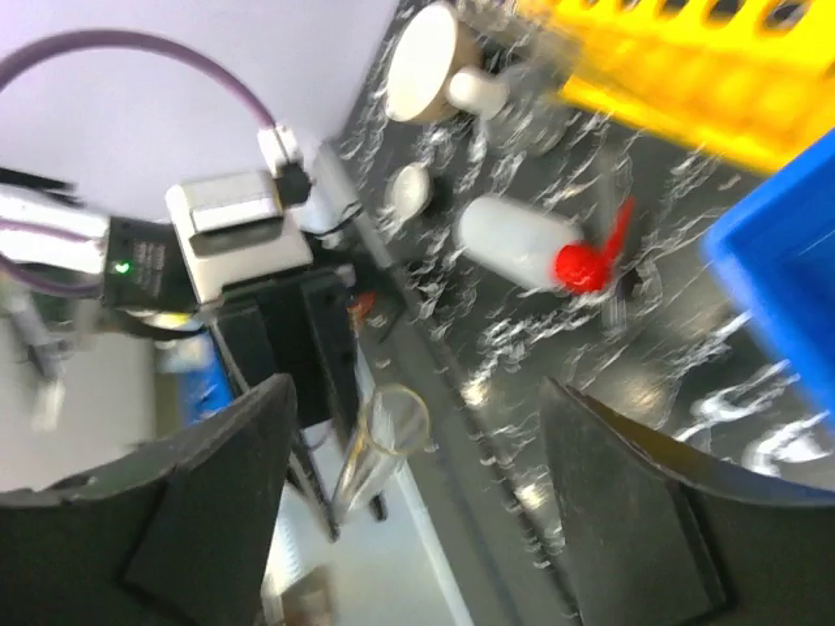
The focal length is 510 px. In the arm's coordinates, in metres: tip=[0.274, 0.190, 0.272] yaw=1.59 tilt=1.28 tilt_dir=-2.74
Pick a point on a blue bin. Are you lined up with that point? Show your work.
Blue bin: pixel (770, 248)
Spot straight below the gripper: (764, 406)
Error right in the picture ≈ 0.028 m
Error up in the picture ≈ 0.084 m
Picture right, in the arm's axes = (cos(yaw), sin(yaw)) = (cos(1.59), sin(1.59)) = (-0.019, 1.000)
Picture up, in the arm's axes = (-sin(yaw), cos(yaw)) = (-1.000, -0.019)
Move = error right × picture right + error up × picture up = 0.028 × (-0.019, 1.000) + 0.084 × (-1.000, -0.019) = (-0.085, 0.026) m
Target = tip + move = (0.274, 0.190) + (-0.085, 0.026) = (0.189, 0.216) m
Distance to move = √((-0.085)² + 0.026²) = 0.089 m
Lined up (within 0.02 m)? 0.089 ≥ 0.02, so no
